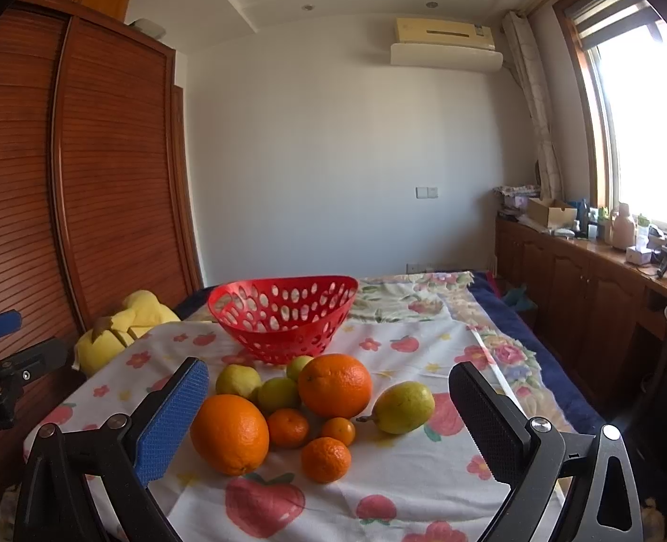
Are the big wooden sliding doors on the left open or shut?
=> shut
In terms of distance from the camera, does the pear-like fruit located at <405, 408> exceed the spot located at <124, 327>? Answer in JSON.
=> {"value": false}
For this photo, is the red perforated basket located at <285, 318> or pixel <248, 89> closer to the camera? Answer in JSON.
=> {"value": "red perforated basket located at <285, 318>"}
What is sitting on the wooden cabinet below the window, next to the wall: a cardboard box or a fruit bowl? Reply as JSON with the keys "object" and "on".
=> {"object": "cardboard box", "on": "wooden cabinet"}
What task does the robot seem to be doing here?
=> It seems to be getting ready to pick up the fruit, perhaps to put it in the basket.
